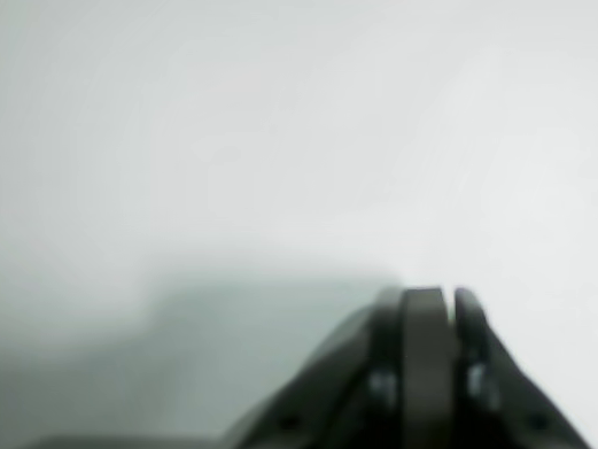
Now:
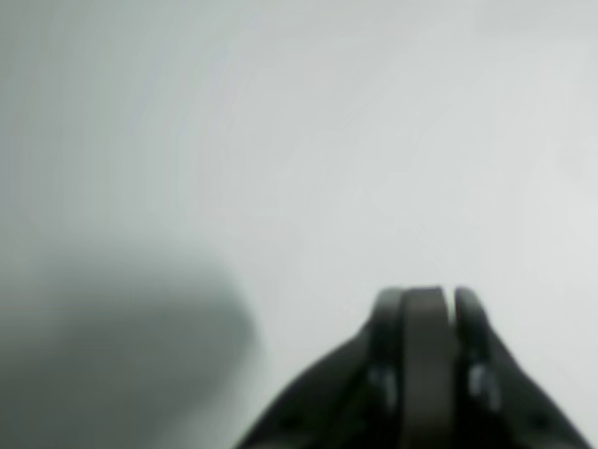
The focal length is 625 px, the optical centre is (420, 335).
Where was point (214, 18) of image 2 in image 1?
out of view
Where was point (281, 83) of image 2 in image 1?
out of view
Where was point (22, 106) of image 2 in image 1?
out of view
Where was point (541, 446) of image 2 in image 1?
on the gripper
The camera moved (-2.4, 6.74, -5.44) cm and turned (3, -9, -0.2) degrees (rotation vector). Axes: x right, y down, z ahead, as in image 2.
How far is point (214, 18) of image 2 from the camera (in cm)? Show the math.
Match in image 1: out of view, so can't triangulate
Depth by eye ≈ 18.0 cm
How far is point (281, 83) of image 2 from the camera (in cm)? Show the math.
Match in image 1: out of view, so can't triangulate
Depth by eye ≈ 18.0 cm
